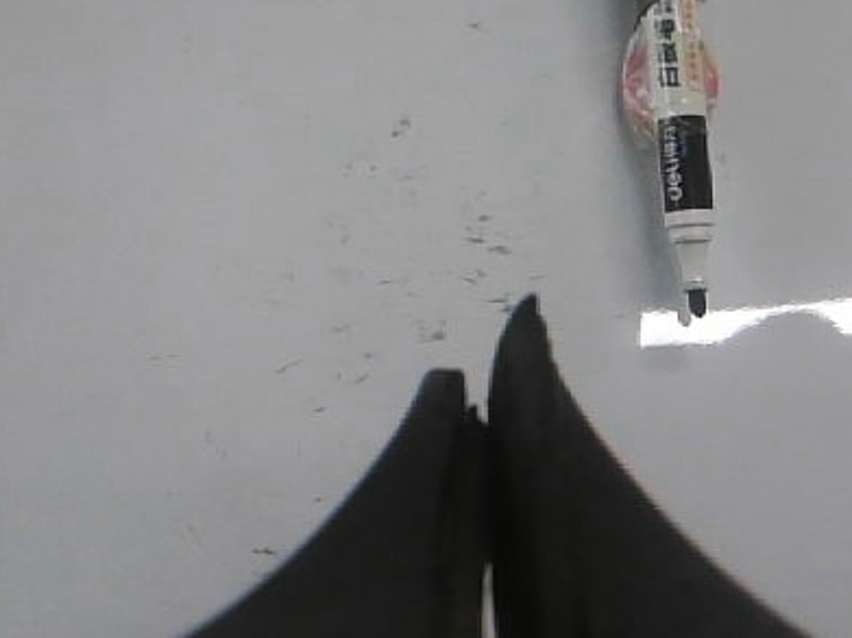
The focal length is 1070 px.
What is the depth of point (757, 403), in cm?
32.0
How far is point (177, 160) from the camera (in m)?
0.34
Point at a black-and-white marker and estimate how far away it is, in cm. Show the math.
Location: (670, 96)
Opposite edges: (648, 88), (707, 84)
Span in pixels = √((707 - 648)² + (88 - 84)²) = 59 px
True span ≈ 1.7 cm
Depth = focal length × true span / span in pixels = 1070 × 1.7 / 59 = 30.8 cm
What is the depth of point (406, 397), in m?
0.33
